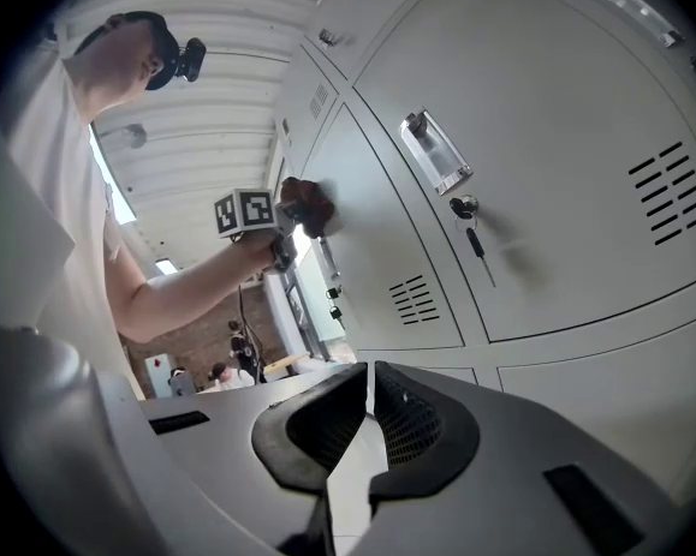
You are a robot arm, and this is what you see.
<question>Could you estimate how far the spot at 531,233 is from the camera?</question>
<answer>It's about 10.3 centimeters away.</answer>
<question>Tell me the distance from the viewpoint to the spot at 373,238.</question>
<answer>26.6 centimeters.</answer>
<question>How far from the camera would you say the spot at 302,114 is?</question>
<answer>The camera is 36.4 centimeters from the spot at 302,114.</answer>
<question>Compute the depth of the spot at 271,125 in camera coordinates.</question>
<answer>I'd estimate 140.3 centimeters.</answer>
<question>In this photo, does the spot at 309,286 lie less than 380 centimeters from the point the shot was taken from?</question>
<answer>yes</answer>
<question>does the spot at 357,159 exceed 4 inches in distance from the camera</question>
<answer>yes</answer>
